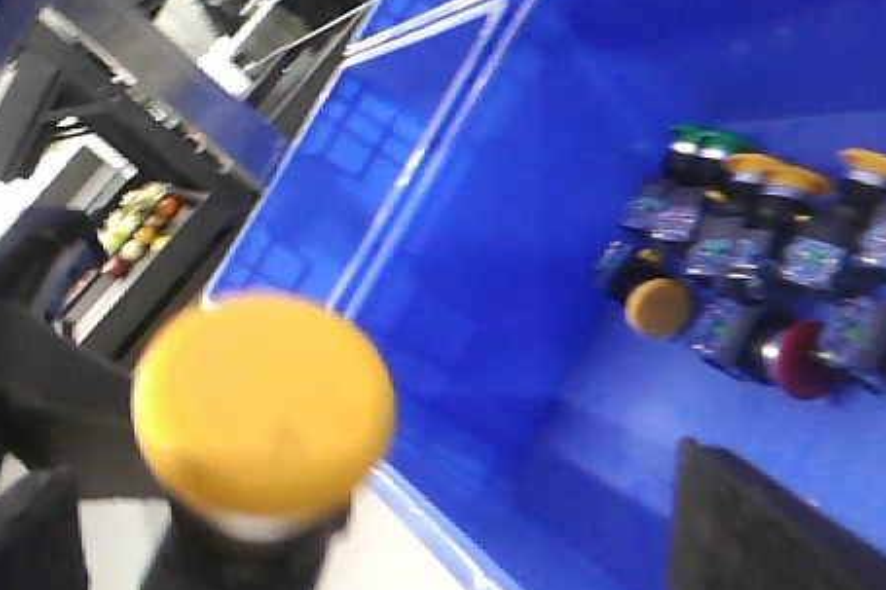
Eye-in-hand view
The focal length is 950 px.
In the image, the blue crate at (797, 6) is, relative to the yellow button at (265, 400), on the right.
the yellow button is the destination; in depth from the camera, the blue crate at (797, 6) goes closer
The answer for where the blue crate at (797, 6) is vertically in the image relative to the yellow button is up.
